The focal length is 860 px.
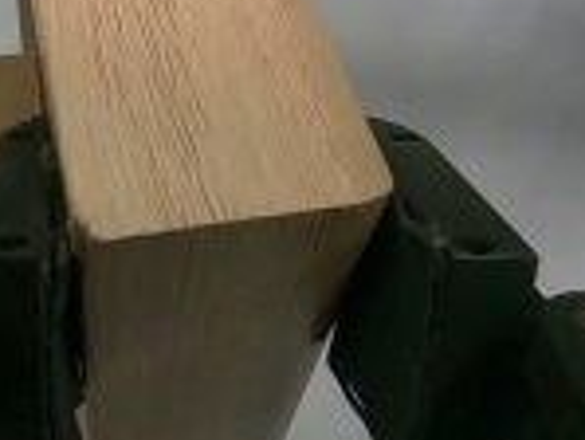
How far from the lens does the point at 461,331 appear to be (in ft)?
0.254

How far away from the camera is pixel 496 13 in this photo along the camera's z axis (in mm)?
260

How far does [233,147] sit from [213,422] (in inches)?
1.56

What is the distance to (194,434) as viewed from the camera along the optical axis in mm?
100

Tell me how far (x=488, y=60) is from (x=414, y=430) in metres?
0.185

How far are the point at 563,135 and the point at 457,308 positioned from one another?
17.2 centimetres

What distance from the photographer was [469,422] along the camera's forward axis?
82 millimetres

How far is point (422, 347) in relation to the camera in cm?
7.8

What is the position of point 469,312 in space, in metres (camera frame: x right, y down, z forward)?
(0.014, 0.008, 0.076)

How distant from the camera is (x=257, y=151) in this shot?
0.240 feet

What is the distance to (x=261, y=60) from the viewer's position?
0.079 meters

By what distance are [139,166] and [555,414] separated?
37mm

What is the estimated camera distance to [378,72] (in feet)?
0.801

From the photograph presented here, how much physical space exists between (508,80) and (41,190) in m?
0.187

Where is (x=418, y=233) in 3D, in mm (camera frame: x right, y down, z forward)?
(10, 1, 77)

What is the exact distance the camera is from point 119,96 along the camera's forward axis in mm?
72

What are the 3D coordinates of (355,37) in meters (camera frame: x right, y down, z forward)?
(0.017, -0.053, 0.252)
